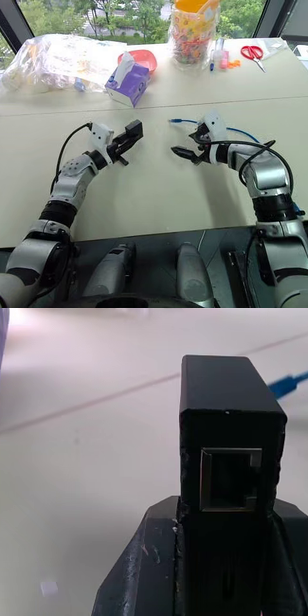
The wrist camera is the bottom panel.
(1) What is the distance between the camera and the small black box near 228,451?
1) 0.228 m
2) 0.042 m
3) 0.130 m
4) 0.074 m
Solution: 4) 0.074 m
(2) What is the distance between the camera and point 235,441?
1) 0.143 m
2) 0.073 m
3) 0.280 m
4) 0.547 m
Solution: 2) 0.073 m
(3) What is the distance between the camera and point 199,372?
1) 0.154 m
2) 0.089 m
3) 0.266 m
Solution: 2) 0.089 m
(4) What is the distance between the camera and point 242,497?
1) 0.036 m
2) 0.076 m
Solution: 2) 0.076 m
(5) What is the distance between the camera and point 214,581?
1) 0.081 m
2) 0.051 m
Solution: 1) 0.081 m
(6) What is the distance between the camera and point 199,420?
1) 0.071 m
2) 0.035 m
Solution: 1) 0.071 m
